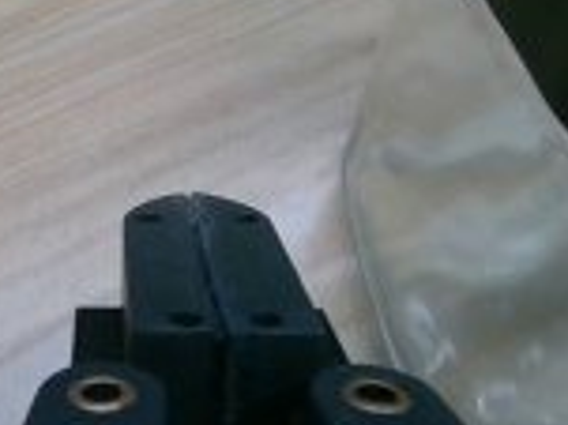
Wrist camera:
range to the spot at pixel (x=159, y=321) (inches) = 3.3
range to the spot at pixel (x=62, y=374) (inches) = 3.0
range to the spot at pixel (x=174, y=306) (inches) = 3.4
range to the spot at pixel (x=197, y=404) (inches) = 3.3
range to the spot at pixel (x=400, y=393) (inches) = 3.1
